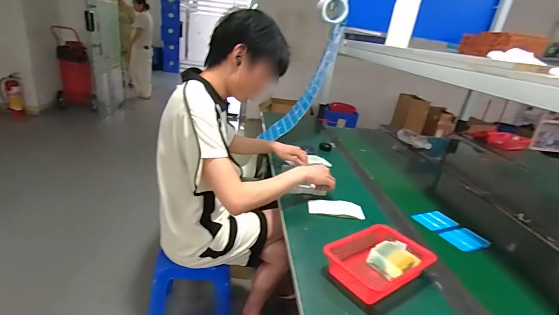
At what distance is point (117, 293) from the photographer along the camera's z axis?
1.507 m

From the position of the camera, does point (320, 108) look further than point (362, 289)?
Yes

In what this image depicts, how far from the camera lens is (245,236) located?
113.2 cm

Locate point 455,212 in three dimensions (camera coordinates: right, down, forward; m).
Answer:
(0.921, 0.293, 1.764)

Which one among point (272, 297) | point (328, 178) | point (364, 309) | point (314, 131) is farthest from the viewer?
point (314, 131)

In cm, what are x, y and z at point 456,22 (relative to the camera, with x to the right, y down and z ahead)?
(115.5, -88.4, 225.7)

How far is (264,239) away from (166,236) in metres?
0.348

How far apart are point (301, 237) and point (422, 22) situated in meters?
1.930

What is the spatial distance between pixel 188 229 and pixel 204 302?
0.598 meters

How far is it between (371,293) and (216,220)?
612mm

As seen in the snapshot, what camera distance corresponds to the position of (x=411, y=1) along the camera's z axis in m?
1.370

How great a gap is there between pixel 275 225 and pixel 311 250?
0.369m

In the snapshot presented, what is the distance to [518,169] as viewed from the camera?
7.268 feet

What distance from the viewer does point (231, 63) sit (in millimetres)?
956

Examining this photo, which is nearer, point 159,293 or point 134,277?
point 159,293

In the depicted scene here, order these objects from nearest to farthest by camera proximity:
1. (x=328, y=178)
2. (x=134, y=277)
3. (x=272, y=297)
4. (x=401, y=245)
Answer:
(x=401, y=245)
(x=328, y=178)
(x=272, y=297)
(x=134, y=277)

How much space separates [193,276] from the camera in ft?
3.838

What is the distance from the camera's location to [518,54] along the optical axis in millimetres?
891

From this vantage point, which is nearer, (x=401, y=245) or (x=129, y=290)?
(x=401, y=245)

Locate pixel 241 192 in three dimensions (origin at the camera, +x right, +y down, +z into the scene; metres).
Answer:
(-0.104, 0.094, 0.867)

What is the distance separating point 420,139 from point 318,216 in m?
1.090

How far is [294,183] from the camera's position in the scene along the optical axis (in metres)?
0.989

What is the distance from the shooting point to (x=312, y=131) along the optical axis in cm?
213.3
